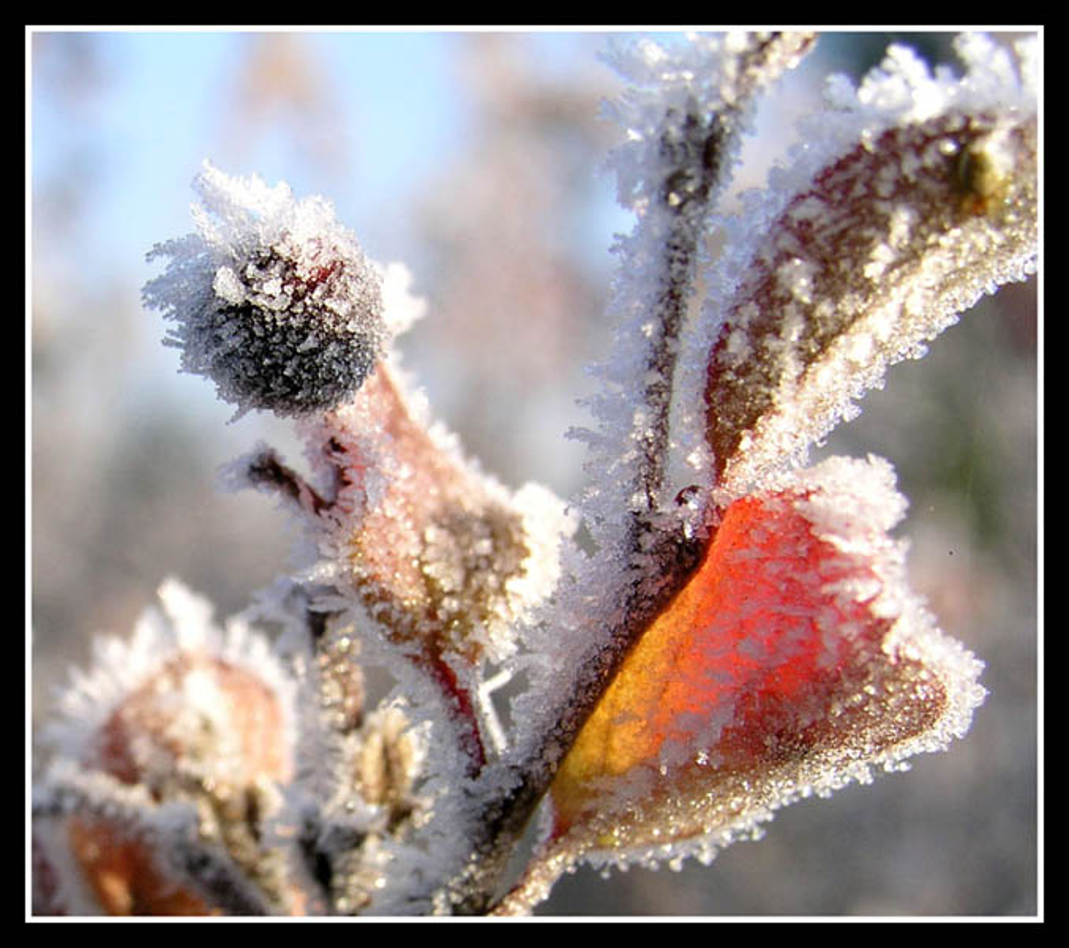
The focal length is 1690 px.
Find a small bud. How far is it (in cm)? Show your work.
Position in the image: (270, 299)
Endpoints: (195, 182), (346, 400)
Size in pixels = √((346 - 195)² + (400 - 182)²) = 265 px
Actual size ≈ 1.1 cm
Depth = focal length × actual size / size in pixels = 1690 × 1.1 / 265 = 7.0 cm
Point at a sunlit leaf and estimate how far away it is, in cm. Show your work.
Position in the image: (766, 677)
Endpoints: (573, 853), (902, 550)
Size in pixels = √((902 - 573)² + (853 - 550)²) = 447 px
Actual size ≈ 1.9 cm
Depth = focal length × actual size / size in pixels = 1690 × 1.9 / 447 = 7.2 cm
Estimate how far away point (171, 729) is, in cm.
9.8
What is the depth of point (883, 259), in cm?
6.5
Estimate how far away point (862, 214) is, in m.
0.06
